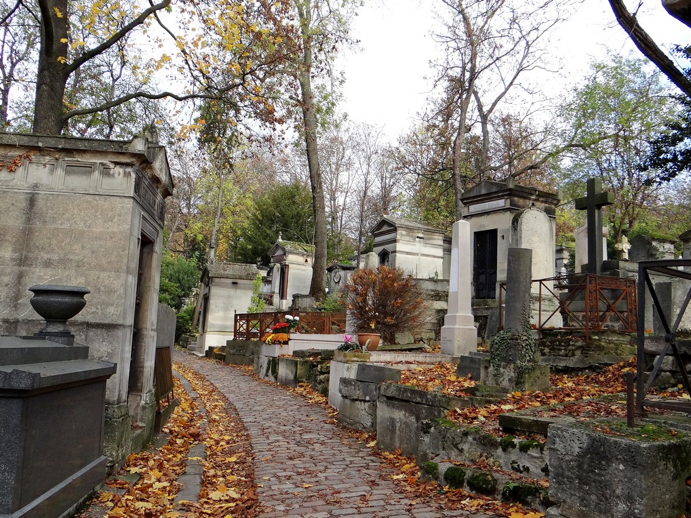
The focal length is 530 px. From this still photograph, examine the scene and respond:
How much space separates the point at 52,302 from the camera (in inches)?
173

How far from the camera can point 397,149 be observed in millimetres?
30102

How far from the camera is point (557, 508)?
347 cm

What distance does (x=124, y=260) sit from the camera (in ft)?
17.2

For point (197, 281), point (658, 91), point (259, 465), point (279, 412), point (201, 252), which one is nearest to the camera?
point (259, 465)

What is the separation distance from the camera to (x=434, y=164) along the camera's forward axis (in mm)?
26227

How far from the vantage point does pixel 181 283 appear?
32681 mm

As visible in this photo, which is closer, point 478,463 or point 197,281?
point 478,463

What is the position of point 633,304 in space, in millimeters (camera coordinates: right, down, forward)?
(5609, 890, 10115)

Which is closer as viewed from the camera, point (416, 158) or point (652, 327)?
point (652, 327)

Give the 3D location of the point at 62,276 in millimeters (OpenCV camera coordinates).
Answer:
(-2736, 173, 5135)

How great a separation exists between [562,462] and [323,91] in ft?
63.7

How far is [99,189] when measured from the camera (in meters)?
5.28

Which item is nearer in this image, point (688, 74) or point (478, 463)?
point (478, 463)

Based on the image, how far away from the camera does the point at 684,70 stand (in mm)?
13194

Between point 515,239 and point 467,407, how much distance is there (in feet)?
28.4

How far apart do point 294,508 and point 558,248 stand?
22.9 meters

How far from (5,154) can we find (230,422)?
16.8 ft

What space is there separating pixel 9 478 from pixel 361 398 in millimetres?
5387

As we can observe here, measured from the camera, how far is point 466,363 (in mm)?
8127

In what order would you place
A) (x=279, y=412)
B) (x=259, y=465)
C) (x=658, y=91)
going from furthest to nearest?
1. (x=658, y=91)
2. (x=279, y=412)
3. (x=259, y=465)

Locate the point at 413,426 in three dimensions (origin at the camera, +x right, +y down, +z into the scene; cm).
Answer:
(83, 205, 641)

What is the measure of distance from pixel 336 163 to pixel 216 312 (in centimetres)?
1890
